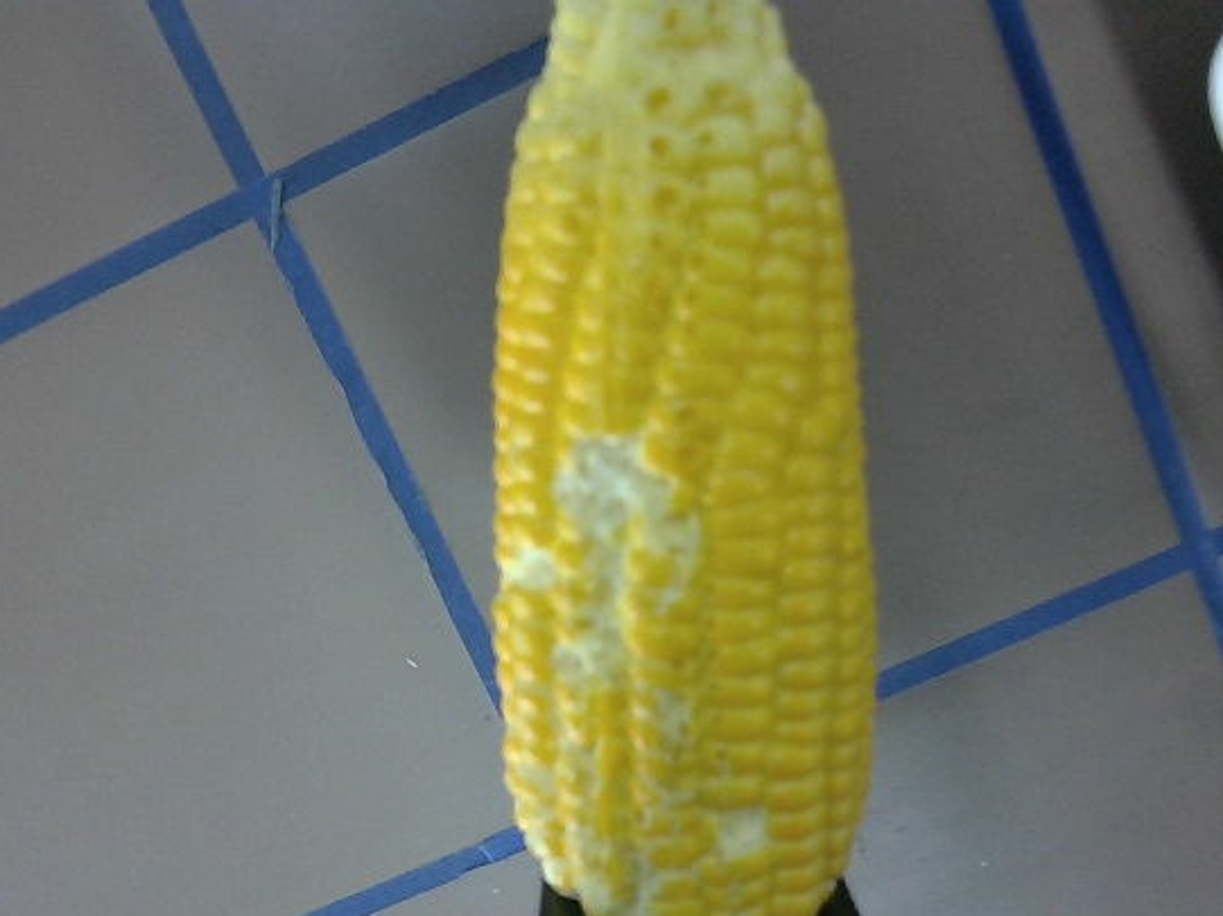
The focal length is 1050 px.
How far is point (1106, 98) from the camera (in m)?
0.334
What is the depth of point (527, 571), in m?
0.116
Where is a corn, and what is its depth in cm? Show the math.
Pixel: (683, 605)
Edges: (498, 542), (866, 542)
Size in pixels = 866 - 498 = 368 px
Actual size ≈ 4.1 cm
Depth = focal length · actual size / size in pixels = 1050 · 4.1 / 368 = 11.7 cm
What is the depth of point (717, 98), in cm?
10.4
